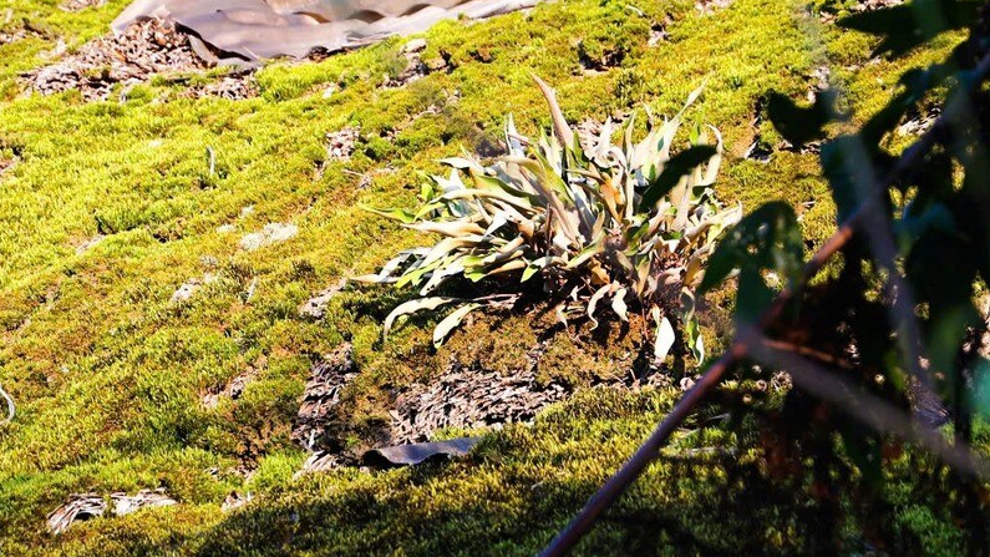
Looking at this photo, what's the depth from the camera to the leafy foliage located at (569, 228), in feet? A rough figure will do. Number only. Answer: 13
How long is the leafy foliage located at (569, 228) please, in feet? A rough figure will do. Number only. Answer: 2
